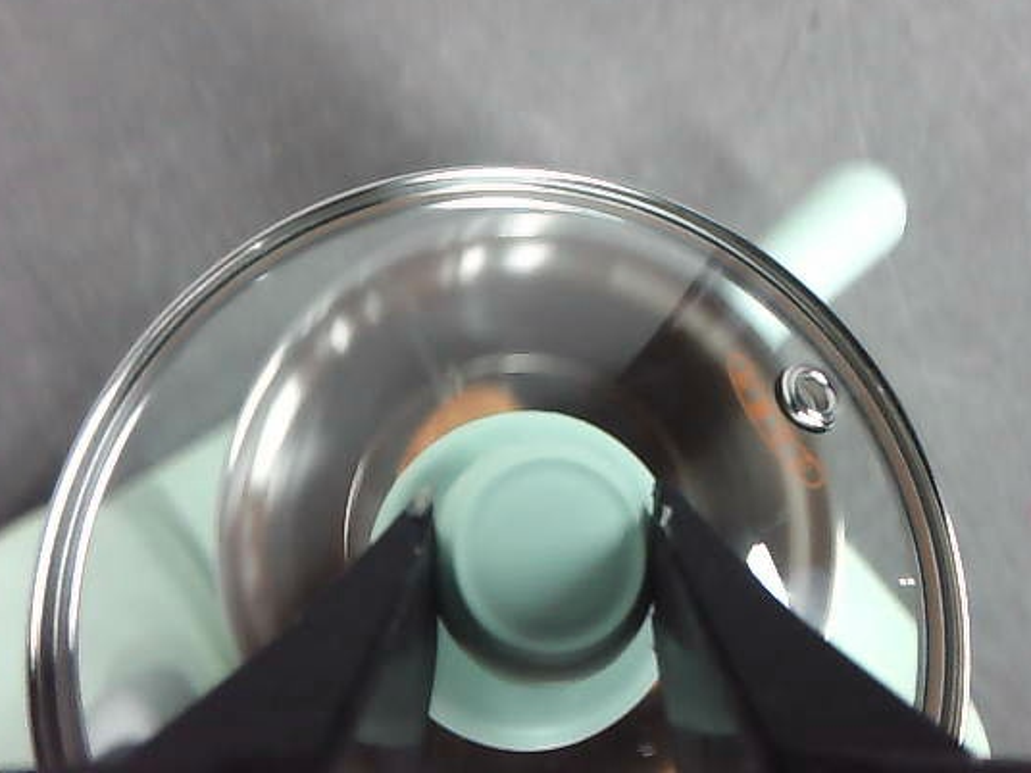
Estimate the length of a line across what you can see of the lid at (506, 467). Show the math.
Physical span ≈ 15.2 cm
Endpoints: (68, 462), (928, 473)
Span in the image = √((928 − 68)² + (473 − 462)²) = 860 px
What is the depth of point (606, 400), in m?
0.187
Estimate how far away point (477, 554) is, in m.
0.110
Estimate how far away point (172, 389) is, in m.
0.158
